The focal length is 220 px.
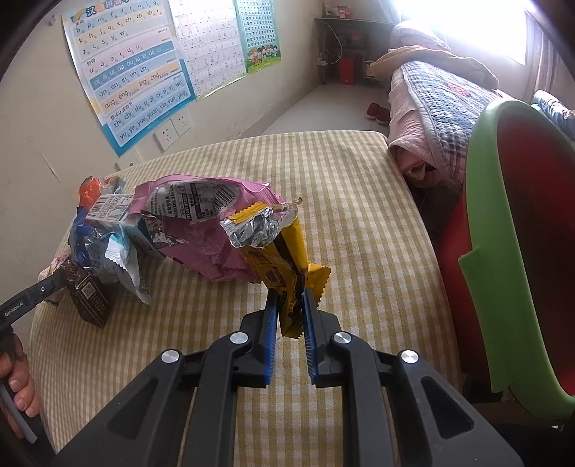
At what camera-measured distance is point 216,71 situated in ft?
2.342

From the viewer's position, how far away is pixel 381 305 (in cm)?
14.3

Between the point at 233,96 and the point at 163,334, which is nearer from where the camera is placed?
the point at 163,334

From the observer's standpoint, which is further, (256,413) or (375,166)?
(375,166)

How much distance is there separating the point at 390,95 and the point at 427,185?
1.671ft

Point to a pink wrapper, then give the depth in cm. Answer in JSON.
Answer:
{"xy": [201, 220], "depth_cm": 15.6}

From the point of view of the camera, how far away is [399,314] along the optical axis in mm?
137

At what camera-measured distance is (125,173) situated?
0.308 m

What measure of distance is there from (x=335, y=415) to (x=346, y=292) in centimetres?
8.7

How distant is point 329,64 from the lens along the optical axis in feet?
5.103

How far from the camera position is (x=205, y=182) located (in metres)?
0.143

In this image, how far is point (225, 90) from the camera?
0.819m

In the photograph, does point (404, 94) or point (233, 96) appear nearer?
point (404, 94)

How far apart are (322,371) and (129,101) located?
80.5 cm

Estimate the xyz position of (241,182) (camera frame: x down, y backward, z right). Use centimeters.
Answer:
(-4.0, -14.2, -3.1)

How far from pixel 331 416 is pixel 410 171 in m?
0.258

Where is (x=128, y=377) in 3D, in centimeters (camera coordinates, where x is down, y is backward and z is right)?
(11.4, -12.4, -13.5)

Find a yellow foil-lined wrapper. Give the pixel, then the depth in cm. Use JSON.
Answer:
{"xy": [272, 247], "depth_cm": 10.1}

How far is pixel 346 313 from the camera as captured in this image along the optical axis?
0.144m
